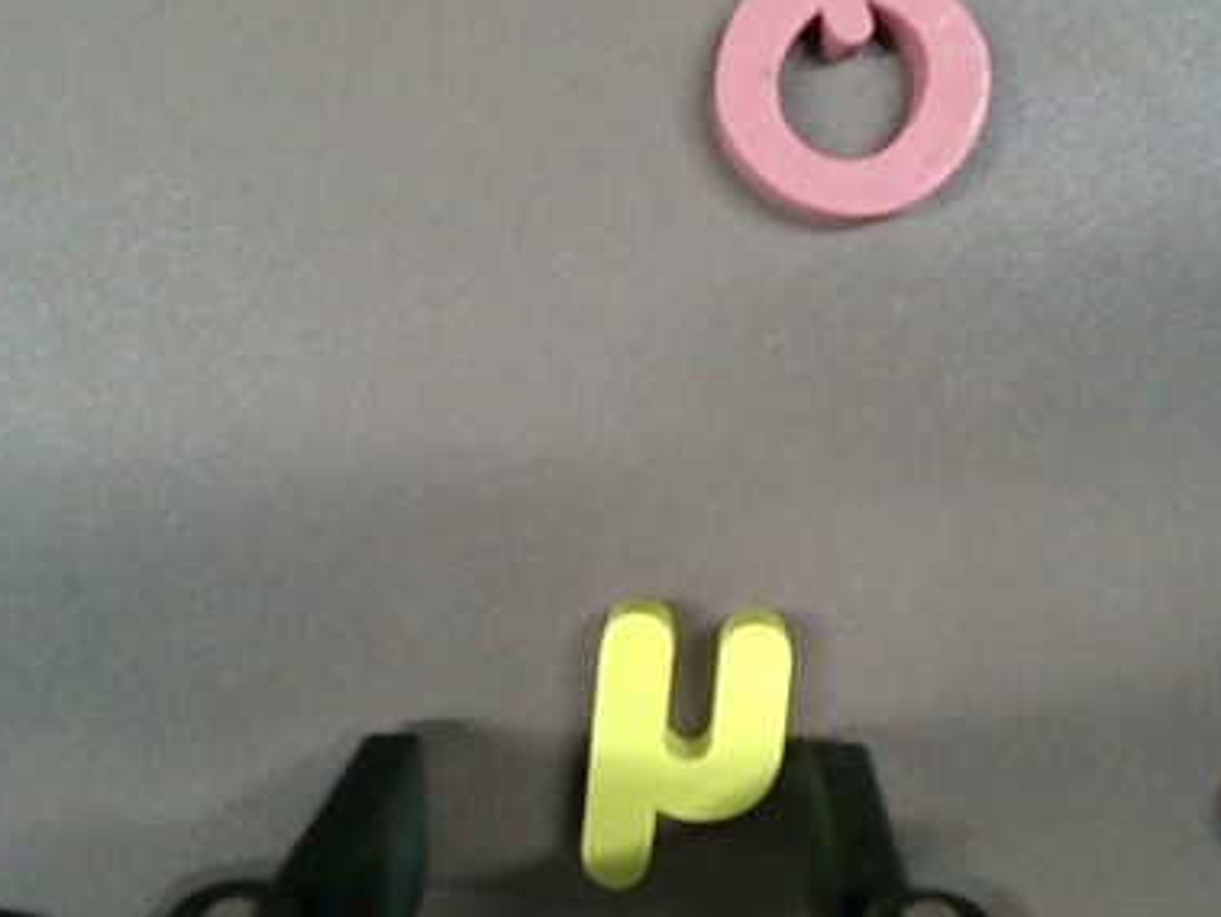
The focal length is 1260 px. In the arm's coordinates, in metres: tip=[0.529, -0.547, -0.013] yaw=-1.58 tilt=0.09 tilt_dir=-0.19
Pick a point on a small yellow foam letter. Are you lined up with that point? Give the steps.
Small yellow foam letter: pixel (650, 773)
Spot straight below the gripper: (613, 841)
Gap right in the picture ≈ 0.005 m
Gap up in the picture ≈ 0.013 m
Picture right, in the arm's axes = (cos(yaw), sin(yaw)) = (cos(-1.58), sin(-1.58)) = (-0.009, -1.000)
Picture up, in the arm's axes = (-sin(yaw), cos(yaw)) = (1.000, -0.009)
Move = gap right × picture right + gap up × picture up = 0.005 × (-0.009, -1.000) + 0.013 × (1.000, -0.009) = (0.013, -0.005) m
Target = tip + move = (0.529, -0.547) + (0.013, -0.005) = (0.542, -0.552) m
Distance to move = √(0.013² + (-0.005)²) = 0.014 m
Lined up (within 0.02 m)? 0.014 < 0.02, so yes
